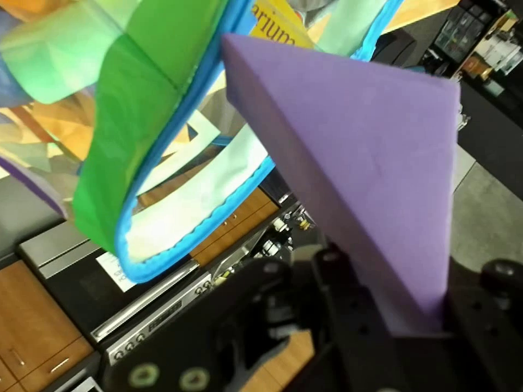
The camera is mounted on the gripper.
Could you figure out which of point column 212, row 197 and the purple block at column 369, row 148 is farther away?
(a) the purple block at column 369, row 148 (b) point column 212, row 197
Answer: (b) point column 212, row 197
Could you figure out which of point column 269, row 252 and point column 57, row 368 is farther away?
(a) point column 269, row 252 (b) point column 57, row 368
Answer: (a) point column 269, row 252
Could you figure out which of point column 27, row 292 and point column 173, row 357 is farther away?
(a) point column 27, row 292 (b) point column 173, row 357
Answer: (a) point column 27, row 292
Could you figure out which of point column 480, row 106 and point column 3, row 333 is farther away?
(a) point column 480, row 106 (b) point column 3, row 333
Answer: (a) point column 480, row 106
